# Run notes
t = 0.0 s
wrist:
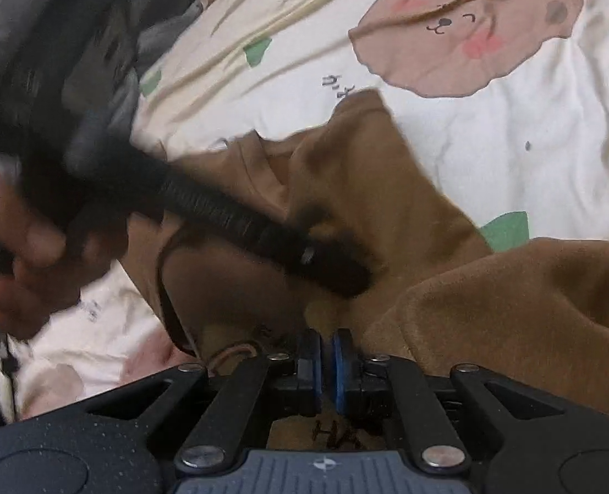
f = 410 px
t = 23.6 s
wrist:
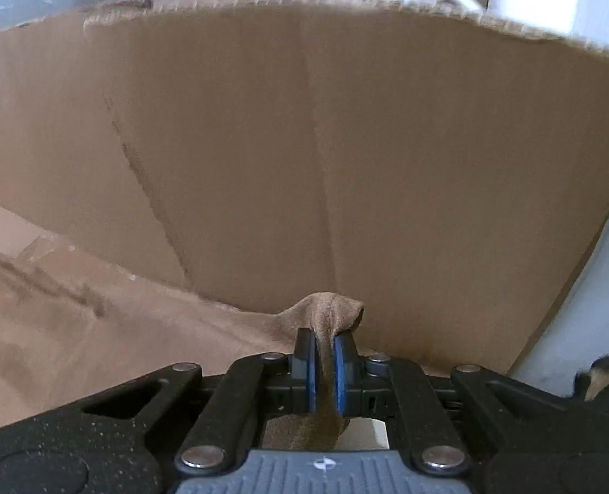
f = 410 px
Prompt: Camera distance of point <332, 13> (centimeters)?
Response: 12.0 cm

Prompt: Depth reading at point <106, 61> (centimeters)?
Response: 17.5 cm

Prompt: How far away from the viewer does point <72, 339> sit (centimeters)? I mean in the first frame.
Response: 43.1 cm

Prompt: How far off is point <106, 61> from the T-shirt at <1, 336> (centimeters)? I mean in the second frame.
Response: 22.0 cm

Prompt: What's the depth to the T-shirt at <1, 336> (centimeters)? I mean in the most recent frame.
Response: 24.8 cm

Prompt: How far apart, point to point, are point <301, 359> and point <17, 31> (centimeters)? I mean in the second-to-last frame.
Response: 15.3 cm

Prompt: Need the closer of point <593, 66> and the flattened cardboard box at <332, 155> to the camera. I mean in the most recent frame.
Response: point <593, 66>

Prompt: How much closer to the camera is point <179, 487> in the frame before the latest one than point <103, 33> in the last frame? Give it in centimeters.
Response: 10.9 cm

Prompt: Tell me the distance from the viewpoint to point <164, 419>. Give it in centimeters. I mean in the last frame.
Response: 6.8 cm

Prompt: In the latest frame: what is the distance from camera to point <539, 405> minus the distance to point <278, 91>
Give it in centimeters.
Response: -8.4 cm

